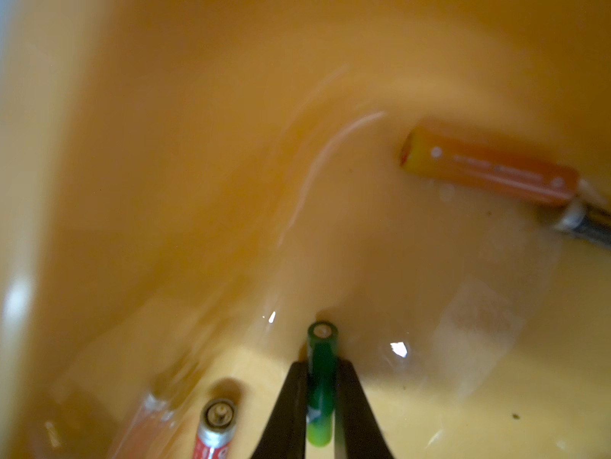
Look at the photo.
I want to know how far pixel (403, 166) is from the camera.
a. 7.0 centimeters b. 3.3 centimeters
a
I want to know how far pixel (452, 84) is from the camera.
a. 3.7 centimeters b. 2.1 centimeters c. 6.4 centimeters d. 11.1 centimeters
c
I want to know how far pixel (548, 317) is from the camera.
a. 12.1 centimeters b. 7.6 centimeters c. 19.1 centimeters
b
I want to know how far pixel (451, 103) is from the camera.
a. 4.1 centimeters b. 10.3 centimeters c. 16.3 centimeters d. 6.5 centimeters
d
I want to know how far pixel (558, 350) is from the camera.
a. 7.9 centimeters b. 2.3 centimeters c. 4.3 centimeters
a
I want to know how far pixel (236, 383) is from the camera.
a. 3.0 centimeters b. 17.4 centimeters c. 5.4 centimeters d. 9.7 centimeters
d
